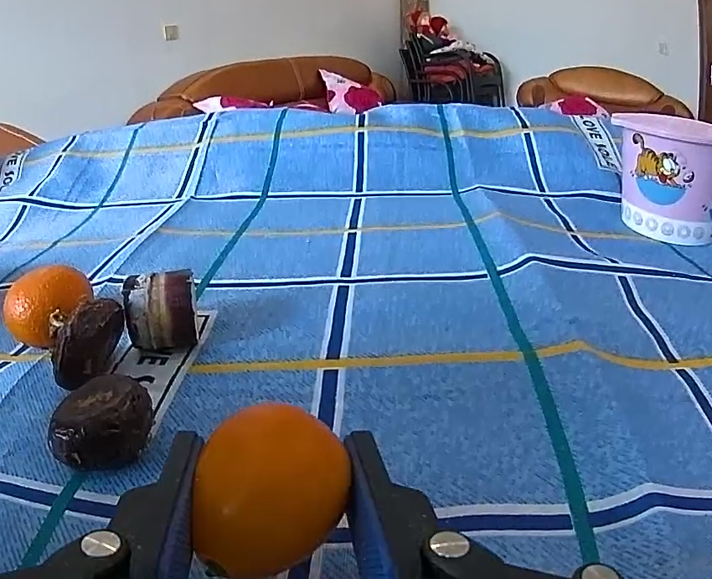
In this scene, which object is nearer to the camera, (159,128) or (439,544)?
(439,544)

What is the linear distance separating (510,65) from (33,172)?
4164 mm

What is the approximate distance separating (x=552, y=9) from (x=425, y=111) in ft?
13.038

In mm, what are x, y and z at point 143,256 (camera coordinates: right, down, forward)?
(-132, -21, 303)

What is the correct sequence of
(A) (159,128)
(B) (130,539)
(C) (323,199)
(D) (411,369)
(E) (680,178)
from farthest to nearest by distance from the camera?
(A) (159,128), (C) (323,199), (E) (680,178), (D) (411,369), (B) (130,539)

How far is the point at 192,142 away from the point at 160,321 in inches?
12.42

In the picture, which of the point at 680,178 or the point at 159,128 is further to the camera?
the point at 159,128

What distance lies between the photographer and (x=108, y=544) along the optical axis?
0.224 ft

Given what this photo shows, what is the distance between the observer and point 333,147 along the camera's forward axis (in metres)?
0.443

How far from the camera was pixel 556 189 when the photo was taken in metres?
0.408

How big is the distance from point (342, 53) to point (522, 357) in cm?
386.7

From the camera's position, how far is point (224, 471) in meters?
0.094

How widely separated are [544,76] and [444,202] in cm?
402.2

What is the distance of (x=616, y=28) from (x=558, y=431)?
423.3 cm

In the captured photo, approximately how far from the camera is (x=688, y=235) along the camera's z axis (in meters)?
0.315

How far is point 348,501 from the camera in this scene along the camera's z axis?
0.104 metres

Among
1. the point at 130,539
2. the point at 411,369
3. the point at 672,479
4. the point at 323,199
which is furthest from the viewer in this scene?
the point at 323,199

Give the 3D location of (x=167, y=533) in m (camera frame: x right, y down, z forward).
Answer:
(-0.031, 0.041, 0.075)

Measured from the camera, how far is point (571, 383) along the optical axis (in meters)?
0.177

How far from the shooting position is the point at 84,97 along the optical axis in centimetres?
218.8

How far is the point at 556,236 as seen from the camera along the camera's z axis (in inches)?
12.55

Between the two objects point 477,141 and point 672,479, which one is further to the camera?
point 477,141

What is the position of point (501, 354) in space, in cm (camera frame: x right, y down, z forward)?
(5.9, 2.5, 19.9)
